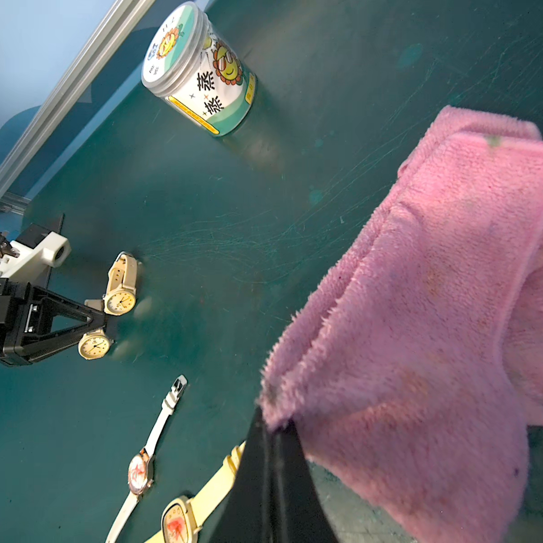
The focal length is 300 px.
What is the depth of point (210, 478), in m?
0.235
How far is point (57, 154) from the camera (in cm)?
69.6
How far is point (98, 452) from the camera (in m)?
0.332
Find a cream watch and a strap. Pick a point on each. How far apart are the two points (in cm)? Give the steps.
Cream watch: pixel (119, 298), depth: about 35.3 cm
Strap: pixel (131, 500), depth: about 27.6 cm
Difference across the image: about 16.8 cm
Depth difference = 35.3 - 27.6 = 7.7 cm
Distance = sqrt(difference across the image^2 + depth difference^2) = sqrt(16.8^2 + 7.7^2) = 18.5 cm
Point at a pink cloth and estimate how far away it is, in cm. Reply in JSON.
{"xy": [496, 313], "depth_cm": 13.6}
